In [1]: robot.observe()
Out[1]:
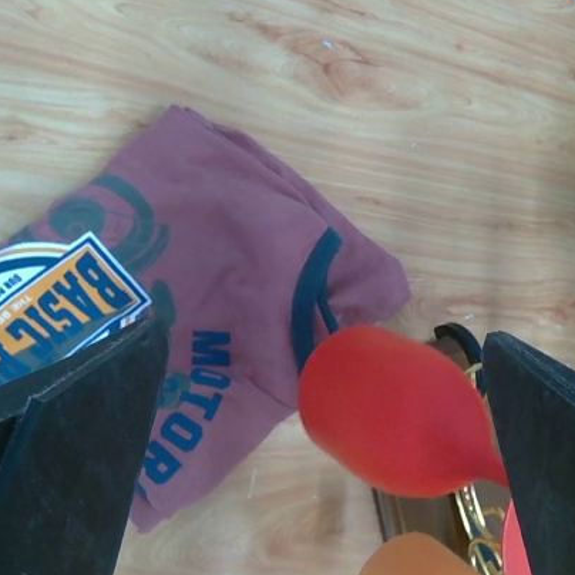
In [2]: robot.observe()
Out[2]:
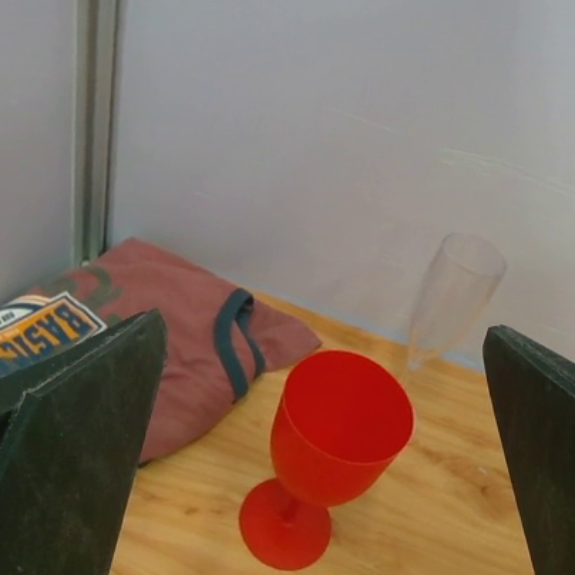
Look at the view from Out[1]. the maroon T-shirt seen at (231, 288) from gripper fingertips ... 9.7 inches
